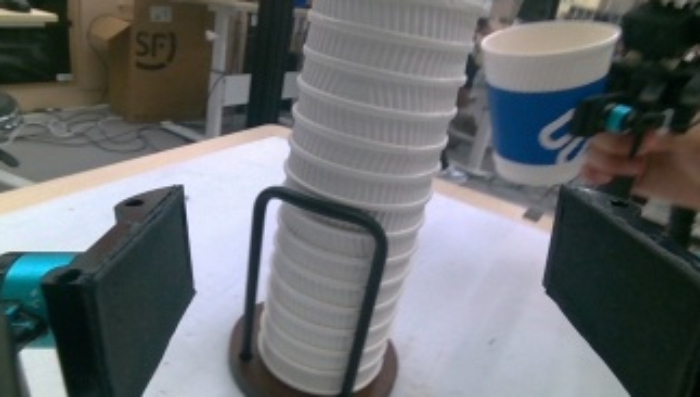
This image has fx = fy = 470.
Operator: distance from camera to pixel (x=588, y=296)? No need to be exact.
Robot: about 8 cm
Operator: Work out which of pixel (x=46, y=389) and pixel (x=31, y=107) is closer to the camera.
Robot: pixel (x=46, y=389)
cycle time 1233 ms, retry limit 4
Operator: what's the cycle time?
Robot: The cycle time is 1233 ms.
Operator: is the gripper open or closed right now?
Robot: It's open, with a wide gap between the two black jaws.
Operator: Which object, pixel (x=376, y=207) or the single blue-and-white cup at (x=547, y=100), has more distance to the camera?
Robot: the single blue-and-white cup at (x=547, y=100)
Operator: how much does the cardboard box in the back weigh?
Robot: I can't tell its weight from a photo.
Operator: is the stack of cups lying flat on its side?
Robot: No, it's standing upright with a slight lean.
